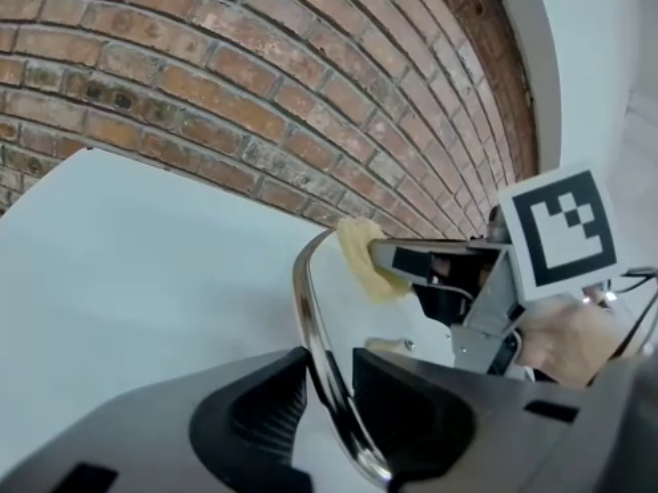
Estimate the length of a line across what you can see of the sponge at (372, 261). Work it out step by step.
Actual size ≈ 9.3 cm
Endpoints: (350, 218), (392, 300)
Apparent size = sqrt((392 - 350)^2 + (300 - 218)^2) = 92 px
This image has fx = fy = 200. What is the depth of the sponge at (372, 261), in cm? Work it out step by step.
Depth = focal length * actual size / apparent size = 200 * 9.3 / 92 = 20.2 cm
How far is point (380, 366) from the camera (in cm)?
7.8
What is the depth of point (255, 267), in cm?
21.1
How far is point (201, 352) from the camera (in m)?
0.121
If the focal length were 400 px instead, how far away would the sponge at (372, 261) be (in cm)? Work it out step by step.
Depth = focal length * actual size / apparent size = 400 * 9.3 / 92 = 40.4 cm
